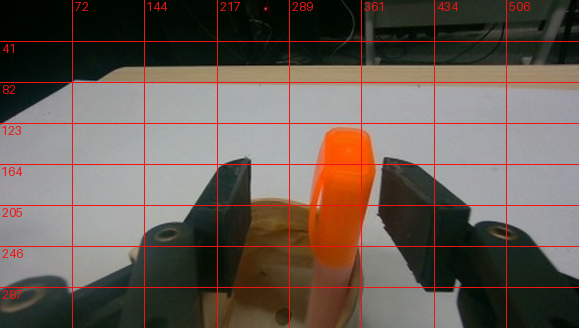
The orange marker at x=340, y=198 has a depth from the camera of 6.8 centimetres.
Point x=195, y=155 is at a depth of 30.9 centimetres.
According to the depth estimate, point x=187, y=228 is 7.1 centimetres from the camera.
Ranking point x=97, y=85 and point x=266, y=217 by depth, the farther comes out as point x=97, y=85.
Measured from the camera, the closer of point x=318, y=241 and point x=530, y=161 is point x=318, y=241.
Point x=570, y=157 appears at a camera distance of 21.7 centimetres.
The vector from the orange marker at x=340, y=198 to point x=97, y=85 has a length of 57.8 centimetres.
